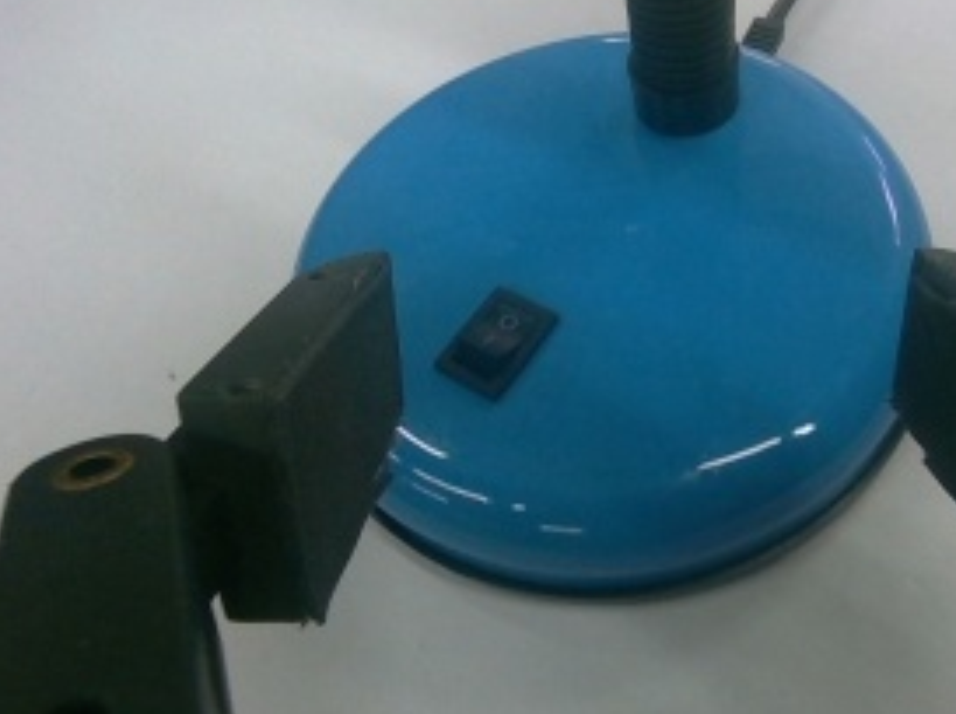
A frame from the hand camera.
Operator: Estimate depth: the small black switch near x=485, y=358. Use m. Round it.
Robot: 0.14 metres
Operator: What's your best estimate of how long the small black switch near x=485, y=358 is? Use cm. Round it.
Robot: 2 centimetres
